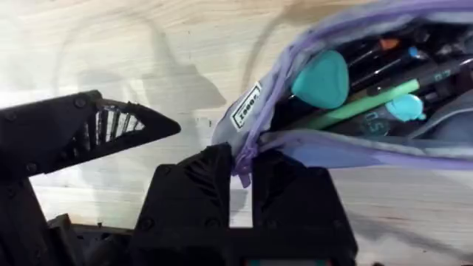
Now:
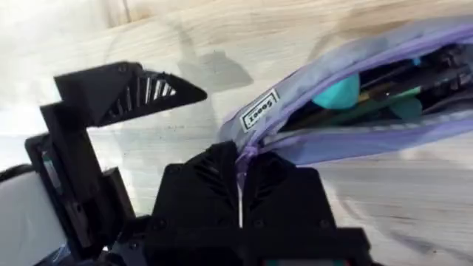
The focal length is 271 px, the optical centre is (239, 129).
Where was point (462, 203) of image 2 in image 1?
[457, 203]
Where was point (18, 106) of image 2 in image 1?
out of view
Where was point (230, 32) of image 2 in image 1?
[208, 8]
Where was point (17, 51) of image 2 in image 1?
out of view
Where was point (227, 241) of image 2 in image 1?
on the gripper
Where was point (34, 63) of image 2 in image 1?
out of view
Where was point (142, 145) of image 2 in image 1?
hidden
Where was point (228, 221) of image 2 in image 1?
on the gripper
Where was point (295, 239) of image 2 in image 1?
on the gripper
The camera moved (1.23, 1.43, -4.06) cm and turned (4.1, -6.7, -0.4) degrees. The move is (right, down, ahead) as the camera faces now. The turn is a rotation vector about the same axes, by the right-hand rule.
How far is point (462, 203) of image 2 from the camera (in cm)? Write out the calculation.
Same point in image 1: (457, 203)
Lens distortion: small
With the camera's turn undone = (457, 203) rotated by (-4.1, 6.7, 0.4) degrees = (521, 236)
Shift in x = 521 - 462 = 59 px
Pixels from centre = 521 - 239 = 282 px
Depth = (focal length * move right - pixels from centre * move ahead) / shift = (271 * 1.23 - 282 * (-4.06)) / 59 = (333.33 - (-1144.92)) / 59 = 1478.25 / 59 = 25.1 cm
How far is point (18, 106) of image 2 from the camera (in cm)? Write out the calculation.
Same point in image 1: out of view, so can't triangulate
Depth ~ 48.3 cm
